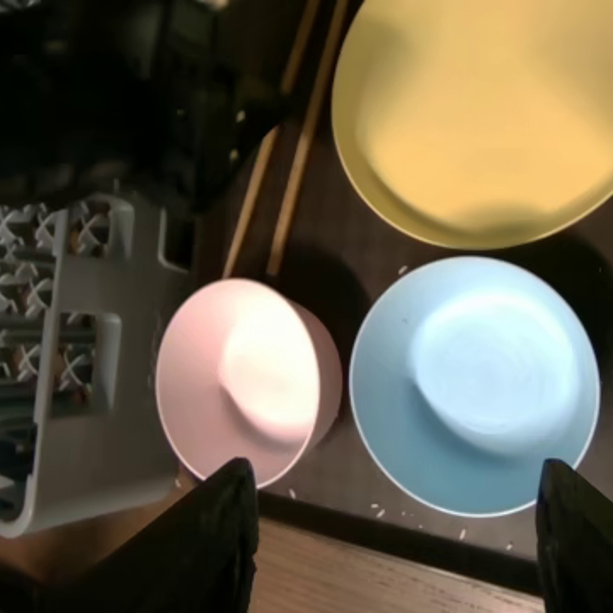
down or up in the image to keep the gripper away from the yellow plate at pixel [503, 99]?
A) up B) down
B) down
hey, quick one: which side does the light blue bowl at pixel [472, 365] need to scoot toward to be centred horizontally in the picture?
A) left B) right
A) left
If the goal is to move the gripper away from the yellow plate at pixel [503, 99], is the correct sideways direction left or right?
A) left B) right
A) left
Toward the light blue bowl at pixel [472, 365] in the image: is the yellow plate at pixel [503, 99] moved up or down?
A) up B) down
B) down
